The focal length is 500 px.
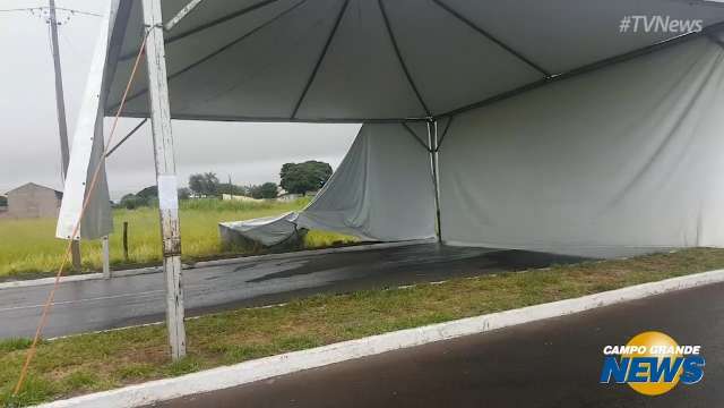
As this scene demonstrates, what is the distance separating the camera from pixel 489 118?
499 inches

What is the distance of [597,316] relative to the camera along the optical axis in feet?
18.6

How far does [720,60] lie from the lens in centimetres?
859

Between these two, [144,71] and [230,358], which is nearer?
[230,358]

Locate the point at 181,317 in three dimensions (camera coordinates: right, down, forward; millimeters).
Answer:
(-1613, 1016, 4434)

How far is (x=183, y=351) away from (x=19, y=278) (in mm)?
8879

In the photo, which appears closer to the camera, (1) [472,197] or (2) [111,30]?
(2) [111,30]

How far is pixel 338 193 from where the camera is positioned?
14.1 metres

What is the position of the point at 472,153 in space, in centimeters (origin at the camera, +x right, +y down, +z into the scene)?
(295, -135, 1326)

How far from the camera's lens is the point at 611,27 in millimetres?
7883

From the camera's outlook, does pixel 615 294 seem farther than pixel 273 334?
Yes

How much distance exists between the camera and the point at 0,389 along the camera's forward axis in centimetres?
388

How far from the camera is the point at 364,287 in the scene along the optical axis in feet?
25.4

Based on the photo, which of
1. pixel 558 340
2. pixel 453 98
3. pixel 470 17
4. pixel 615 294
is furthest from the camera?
pixel 453 98

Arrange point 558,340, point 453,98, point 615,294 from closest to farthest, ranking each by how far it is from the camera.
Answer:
point 558,340 → point 615,294 → point 453,98

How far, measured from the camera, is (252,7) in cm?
738

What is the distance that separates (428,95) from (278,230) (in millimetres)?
5387

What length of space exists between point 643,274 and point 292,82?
7.41m

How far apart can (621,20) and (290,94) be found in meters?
6.69

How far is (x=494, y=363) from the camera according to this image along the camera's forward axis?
173 inches

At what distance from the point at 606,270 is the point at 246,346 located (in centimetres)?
572

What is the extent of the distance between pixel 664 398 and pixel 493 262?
20.9ft

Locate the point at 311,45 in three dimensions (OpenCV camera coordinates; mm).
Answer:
(-923, -2893, 9094)
